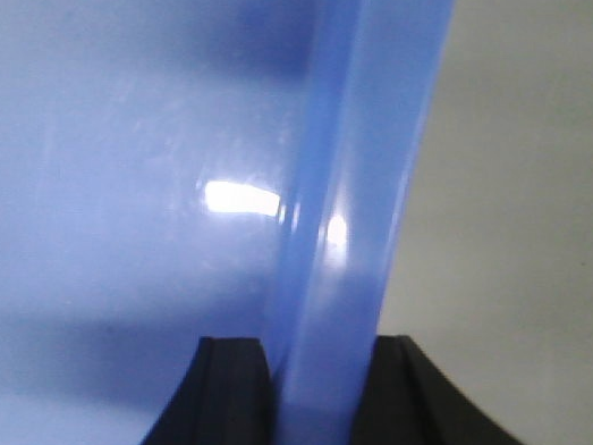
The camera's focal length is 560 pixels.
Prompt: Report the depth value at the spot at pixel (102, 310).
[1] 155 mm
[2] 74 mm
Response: 1

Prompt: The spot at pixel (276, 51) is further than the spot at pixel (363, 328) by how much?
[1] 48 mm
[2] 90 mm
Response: 1

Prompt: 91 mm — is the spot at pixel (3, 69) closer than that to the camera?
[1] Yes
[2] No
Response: 2

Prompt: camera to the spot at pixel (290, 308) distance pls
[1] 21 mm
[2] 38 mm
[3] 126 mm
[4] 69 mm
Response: 3

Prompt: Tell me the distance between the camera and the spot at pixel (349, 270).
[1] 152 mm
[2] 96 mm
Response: 2

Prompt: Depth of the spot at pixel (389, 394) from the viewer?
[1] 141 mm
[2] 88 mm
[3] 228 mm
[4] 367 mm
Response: 2

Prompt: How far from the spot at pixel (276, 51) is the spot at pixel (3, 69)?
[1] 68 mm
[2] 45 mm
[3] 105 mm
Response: 1

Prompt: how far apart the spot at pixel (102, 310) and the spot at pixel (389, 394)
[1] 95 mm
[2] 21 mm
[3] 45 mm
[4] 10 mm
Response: 1

